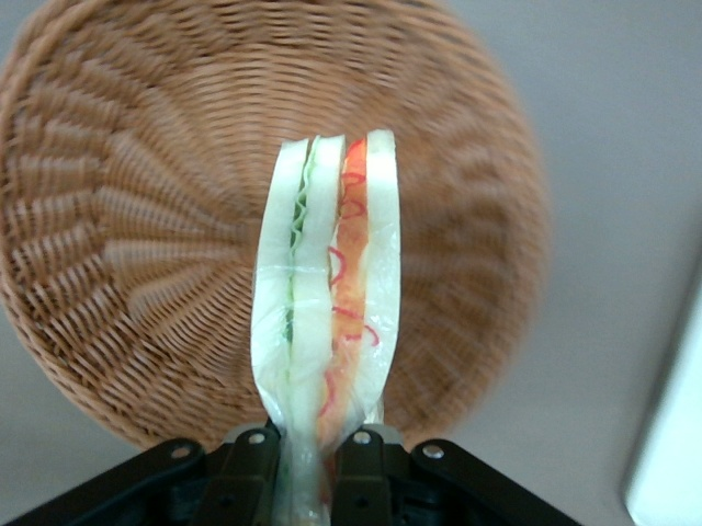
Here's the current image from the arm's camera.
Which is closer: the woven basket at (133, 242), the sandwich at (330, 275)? sandwich
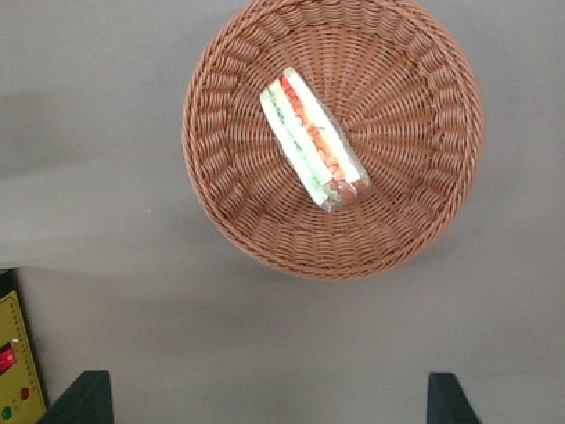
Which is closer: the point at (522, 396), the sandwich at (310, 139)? sandwich at (310, 139)
